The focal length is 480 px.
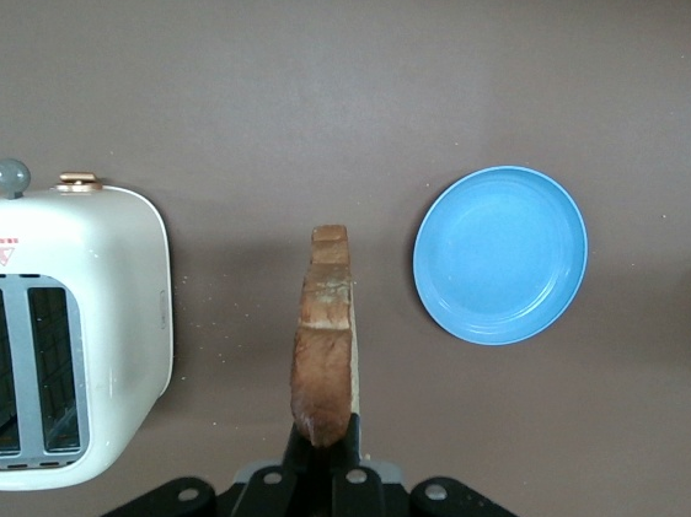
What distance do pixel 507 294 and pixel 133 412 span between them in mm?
397

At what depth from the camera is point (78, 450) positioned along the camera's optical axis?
0.364 meters

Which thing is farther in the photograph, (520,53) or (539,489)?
(539,489)

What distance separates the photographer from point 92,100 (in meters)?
0.466

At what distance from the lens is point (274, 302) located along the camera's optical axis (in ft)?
1.711

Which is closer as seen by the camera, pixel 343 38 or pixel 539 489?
pixel 343 38

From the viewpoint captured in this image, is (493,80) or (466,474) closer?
(493,80)

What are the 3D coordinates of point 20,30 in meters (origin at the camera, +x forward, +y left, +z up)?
(0.449, 0.304, 0.214)

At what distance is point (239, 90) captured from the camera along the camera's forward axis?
0.478 m

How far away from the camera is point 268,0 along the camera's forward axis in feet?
1.527

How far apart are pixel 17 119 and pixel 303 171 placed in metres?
0.277

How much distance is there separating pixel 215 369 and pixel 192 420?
0.067 meters

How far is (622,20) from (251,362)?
551 mm

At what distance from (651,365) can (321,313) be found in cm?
59.8

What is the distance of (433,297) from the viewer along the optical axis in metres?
0.526

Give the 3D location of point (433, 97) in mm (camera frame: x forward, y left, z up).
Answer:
(498, -93, 169)

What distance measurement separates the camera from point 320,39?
477mm

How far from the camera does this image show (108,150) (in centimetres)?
47.6

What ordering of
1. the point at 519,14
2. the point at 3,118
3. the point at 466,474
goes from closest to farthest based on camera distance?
the point at 3,118 → the point at 519,14 → the point at 466,474

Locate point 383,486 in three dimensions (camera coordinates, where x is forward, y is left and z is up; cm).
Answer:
(11.6, -0.9, -5.6)

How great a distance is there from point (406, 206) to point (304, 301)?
0.377 metres

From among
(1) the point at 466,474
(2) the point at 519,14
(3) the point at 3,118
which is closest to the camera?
(3) the point at 3,118

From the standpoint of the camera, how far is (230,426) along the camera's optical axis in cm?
54.3
